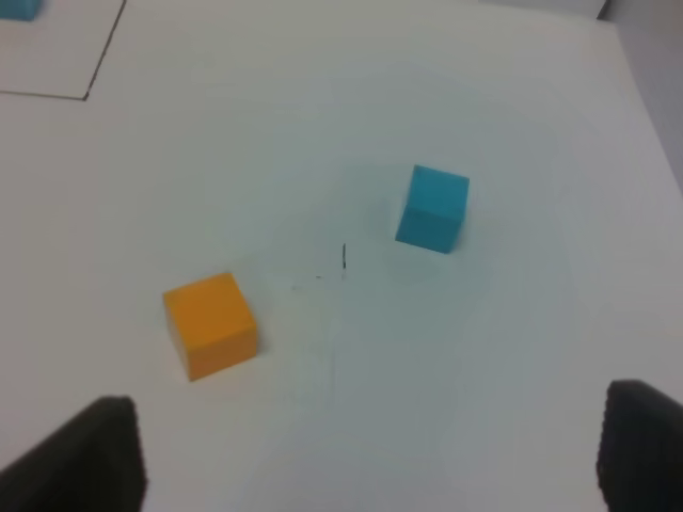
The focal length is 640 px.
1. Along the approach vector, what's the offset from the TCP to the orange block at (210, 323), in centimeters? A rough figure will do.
Approx. 22 cm.
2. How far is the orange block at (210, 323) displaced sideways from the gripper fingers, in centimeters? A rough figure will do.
Approximately 8 cm to the left.
